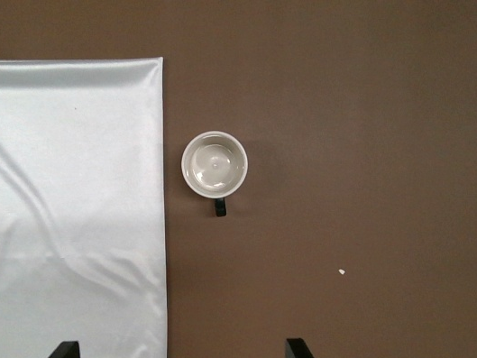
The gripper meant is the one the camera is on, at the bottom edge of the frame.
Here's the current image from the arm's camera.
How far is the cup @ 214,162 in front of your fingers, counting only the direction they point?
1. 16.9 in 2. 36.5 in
1
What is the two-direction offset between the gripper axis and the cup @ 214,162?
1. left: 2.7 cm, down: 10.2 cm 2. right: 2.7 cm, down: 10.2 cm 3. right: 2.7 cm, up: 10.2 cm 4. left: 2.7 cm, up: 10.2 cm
3
